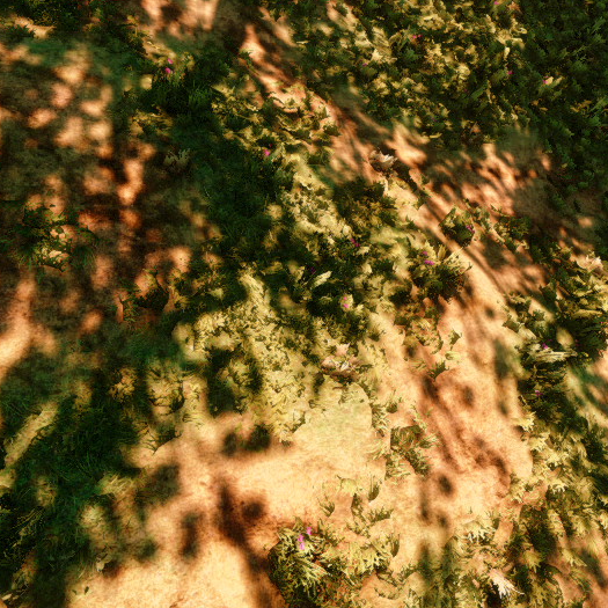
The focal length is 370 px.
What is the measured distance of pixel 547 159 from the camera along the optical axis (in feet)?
23.6

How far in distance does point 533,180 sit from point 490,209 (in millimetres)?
1555

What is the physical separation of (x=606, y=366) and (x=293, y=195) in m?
5.01

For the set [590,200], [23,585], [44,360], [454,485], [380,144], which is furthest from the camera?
[590,200]

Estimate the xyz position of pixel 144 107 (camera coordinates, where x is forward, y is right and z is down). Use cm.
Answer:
(465, -200, -245)

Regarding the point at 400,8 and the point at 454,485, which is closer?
the point at 454,485

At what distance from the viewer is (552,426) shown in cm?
453

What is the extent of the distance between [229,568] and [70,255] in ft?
10.5

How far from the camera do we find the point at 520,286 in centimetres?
549

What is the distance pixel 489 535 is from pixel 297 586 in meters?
2.16

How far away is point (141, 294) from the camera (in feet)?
12.1

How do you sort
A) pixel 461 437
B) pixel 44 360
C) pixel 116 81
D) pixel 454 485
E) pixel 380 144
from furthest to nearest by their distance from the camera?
pixel 380 144
pixel 116 81
pixel 461 437
pixel 454 485
pixel 44 360

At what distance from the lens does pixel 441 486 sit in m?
3.83

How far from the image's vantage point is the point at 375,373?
13.6ft

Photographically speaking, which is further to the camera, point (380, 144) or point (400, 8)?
point (400, 8)

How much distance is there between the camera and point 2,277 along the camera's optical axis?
336 cm

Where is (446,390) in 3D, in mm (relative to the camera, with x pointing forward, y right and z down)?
(4321, 1655, 1018)

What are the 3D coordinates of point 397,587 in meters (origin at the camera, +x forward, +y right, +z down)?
(3.27, 0.84, 2.54)

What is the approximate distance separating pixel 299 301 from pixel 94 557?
289 cm

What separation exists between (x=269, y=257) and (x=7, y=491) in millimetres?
3105

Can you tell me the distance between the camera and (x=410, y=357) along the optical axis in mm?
4373

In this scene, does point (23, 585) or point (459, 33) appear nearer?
point (23, 585)

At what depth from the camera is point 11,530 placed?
264cm
